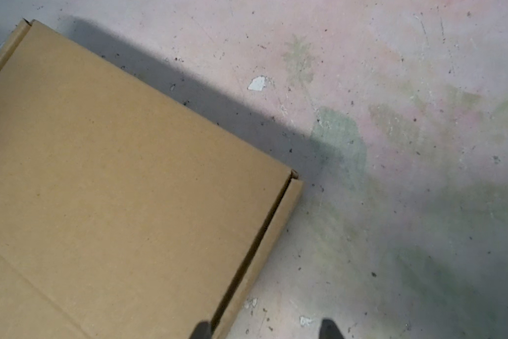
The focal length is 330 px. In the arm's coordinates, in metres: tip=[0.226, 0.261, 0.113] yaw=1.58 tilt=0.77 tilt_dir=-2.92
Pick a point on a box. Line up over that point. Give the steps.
Box: at (85, 206)
Going straight down, the gripper lands at: (293, 293)
Error right in the image ≈ -0.105 m
Error up in the image ≈ 0.043 m
Image right, in the arm's axes = (cos(yaw), sin(yaw)) = (cos(1.58), sin(1.58)) = (-0.009, 1.000)
Image up, in the arm's axes = (-sin(yaw), cos(yaw)) = (-1.000, -0.009)
Move = error right × image right + error up × image up = -0.105 × (-0.009, 1.000) + 0.043 × (-1.000, -0.009) = (-0.042, -0.105) m
New position = tip + move = (0.226, 0.261) + (-0.042, -0.105) = (0.184, 0.156) m
Length of the move = √((-0.042)² + (-0.105)²) = 0.113 m
Lined up already (within 0.02 m)? 0.113 ≥ 0.02, so no
